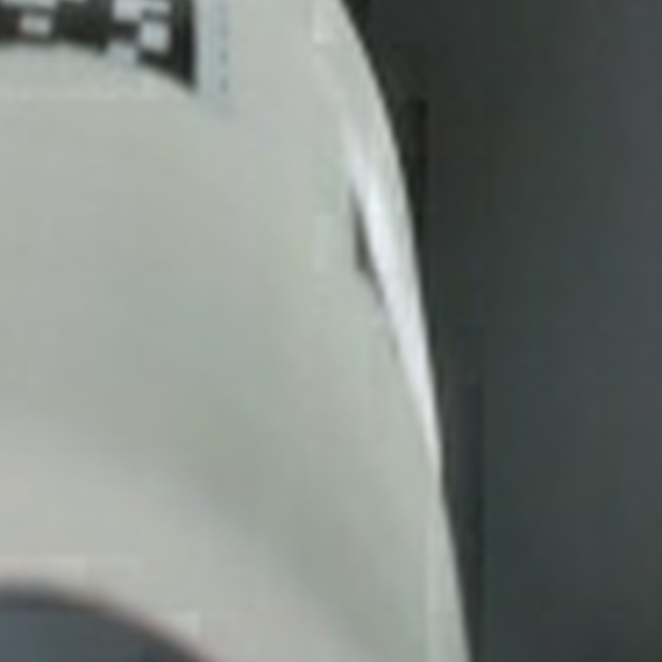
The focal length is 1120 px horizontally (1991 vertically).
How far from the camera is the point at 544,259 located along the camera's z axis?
0.735 feet

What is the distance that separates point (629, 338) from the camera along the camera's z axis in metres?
0.227

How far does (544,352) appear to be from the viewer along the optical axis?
0.226 meters

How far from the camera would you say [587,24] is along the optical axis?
0.723 feet

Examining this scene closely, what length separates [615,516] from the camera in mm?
231

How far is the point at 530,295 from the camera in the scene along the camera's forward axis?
0.736ft

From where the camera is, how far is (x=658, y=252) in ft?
0.742

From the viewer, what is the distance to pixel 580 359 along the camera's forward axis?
22.7 centimetres
